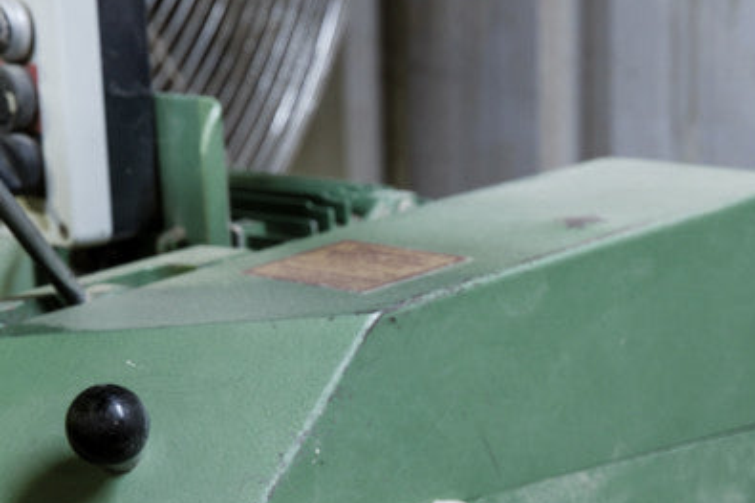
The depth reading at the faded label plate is 1.35 metres.
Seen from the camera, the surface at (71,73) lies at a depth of 1.49 metres.
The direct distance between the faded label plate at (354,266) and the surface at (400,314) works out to 0.11 metres.
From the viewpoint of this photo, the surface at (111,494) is 1.22 metres away.
